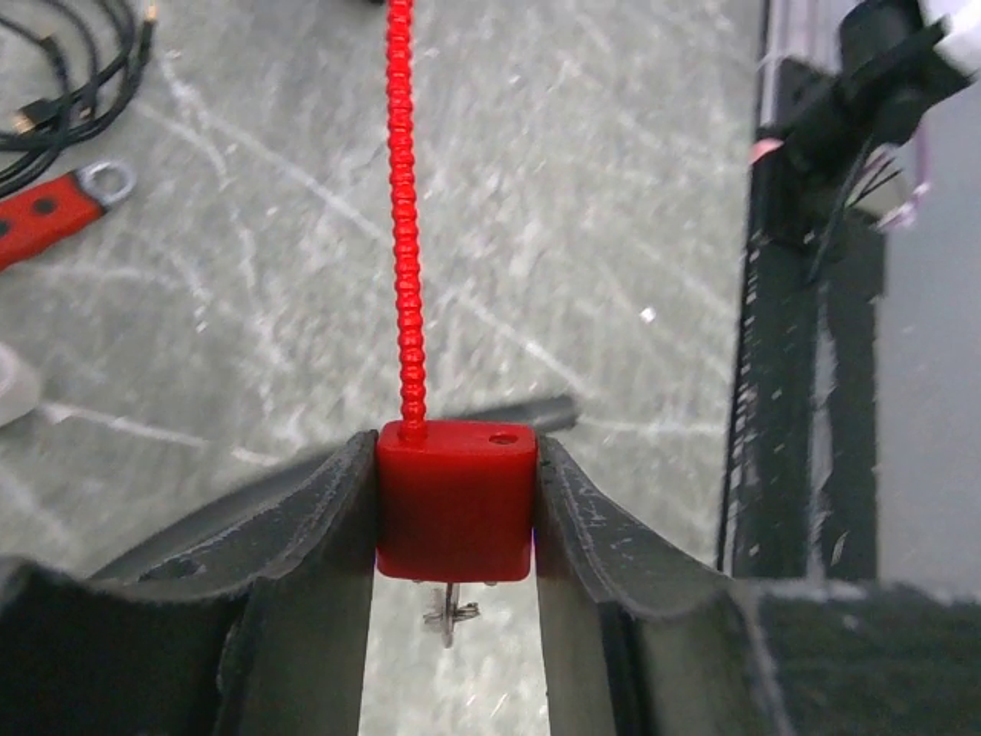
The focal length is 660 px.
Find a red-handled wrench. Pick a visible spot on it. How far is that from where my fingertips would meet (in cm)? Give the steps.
Where the fingertips would meet: pixel (461, 450), depth ≈ 14.9 cm
Red-handled wrench: pixel (42, 215), depth ≈ 39.4 cm
Forward = object depth - fingertip depth = 39.4 - 14.9 = 24.5 cm
Right of the fingertips ≈ -26.2 cm
Down from the fingertips ≈ -11.2 cm
Distance = √(forward² + right² + down²) = √(24.5² + (-26.2)² + (-11.2)²) = 37.6 cm
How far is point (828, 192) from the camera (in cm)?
54.1
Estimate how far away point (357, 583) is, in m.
0.111
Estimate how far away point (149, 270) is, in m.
0.413
